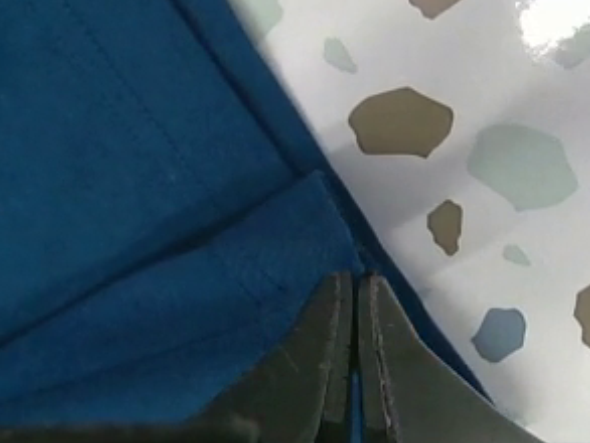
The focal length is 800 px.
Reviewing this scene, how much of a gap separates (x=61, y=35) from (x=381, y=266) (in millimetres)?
84

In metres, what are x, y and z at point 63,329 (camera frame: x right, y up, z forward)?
(-0.055, -0.025, 0.194)

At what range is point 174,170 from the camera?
17.5 centimetres

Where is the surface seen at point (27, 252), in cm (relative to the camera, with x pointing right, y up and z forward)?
(-6.2, -0.7, 19.1)

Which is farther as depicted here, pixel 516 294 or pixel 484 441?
pixel 516 294

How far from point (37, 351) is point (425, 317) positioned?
0.310 ft

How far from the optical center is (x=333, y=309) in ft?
0.404

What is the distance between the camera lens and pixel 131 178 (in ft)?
0.583

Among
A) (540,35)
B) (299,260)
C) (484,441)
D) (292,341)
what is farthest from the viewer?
(299,260)

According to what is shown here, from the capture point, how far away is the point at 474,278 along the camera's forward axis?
178 mm

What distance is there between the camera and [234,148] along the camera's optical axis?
0.559 feet

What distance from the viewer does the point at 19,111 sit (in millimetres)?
175

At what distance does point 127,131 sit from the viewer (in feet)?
0.568

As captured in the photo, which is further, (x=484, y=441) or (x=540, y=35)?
(x=540, y=35)

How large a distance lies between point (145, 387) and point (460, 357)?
0.075 meters

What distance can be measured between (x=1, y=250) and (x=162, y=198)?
1.71 inches

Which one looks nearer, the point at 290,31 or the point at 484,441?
the point at 484,441

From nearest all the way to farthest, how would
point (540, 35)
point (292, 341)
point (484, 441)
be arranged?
point (484, 441) < point (292, 341) < point (540, 35)

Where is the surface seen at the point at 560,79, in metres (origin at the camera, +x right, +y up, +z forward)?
(0.053, 0.028, 0.154)

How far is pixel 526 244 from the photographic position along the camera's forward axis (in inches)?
6.77

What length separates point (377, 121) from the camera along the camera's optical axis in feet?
0.539

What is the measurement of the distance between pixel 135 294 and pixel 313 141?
5.5cm
